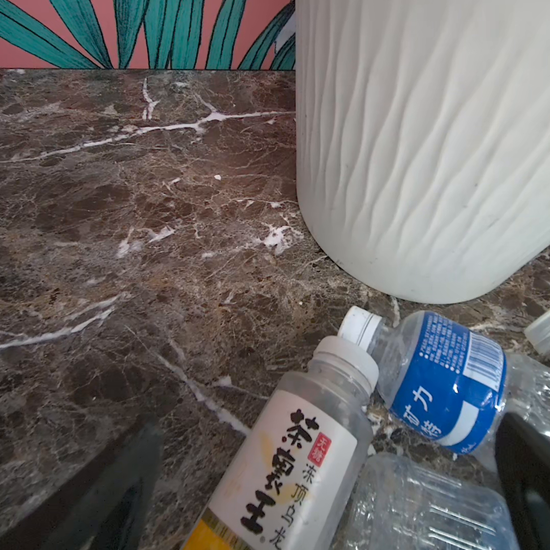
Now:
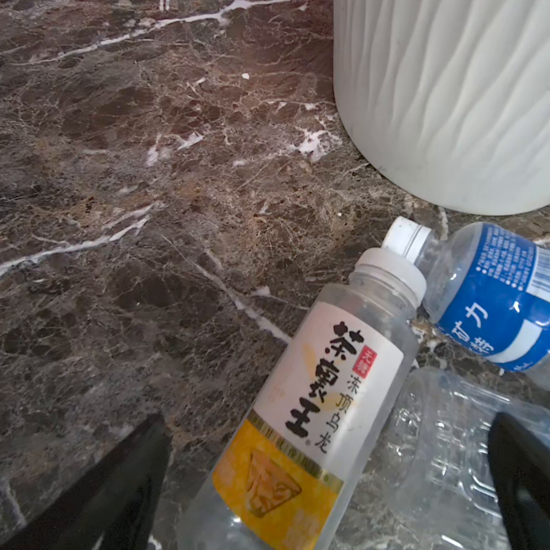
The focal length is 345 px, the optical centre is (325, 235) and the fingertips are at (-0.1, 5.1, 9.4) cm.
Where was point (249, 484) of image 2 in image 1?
out of view
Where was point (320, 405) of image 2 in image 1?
[276, 497]
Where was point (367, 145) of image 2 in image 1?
[325, 241]
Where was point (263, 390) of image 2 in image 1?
[219, 486]
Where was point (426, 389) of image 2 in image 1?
[380, 476]
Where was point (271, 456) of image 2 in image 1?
out of view
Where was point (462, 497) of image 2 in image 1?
out of view
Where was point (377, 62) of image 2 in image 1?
[331, 176]
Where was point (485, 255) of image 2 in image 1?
[426, 342]
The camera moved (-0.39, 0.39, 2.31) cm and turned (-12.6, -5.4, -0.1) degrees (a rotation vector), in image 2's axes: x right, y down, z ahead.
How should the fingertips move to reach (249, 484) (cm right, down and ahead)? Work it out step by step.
Match in image 1: out of view, so can't triangulate
Depth ~ 12.9 cm
Right of the camera ~ -2.8 cm
Down from the camera ~ 8.7 cm
From the fingertips = (right, down, depth) - fingertips = (-2.8, 8.7, 12.9) - (-0.1, 5.1, 9.4) = (-2.7, 3.6, 3.5) cm
Between the fingers? no
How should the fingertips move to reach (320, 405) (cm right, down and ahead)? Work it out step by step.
Match in image 1: (276, 497)
Lens distortion: small, but non-square pixels can throw off triangulation
Depth ~ 14.1 cm
Right of the camera ~ -0.2 cm
Down from the camera ~ 6.5 cm
From the fingertips = (right, down, depth) - fingertips = (-0.2, 6.5, 14.1) - (-0.1, 5.1, 9.4) = (-0.1, 1.4, 4.7) cm
Between the fingers? no
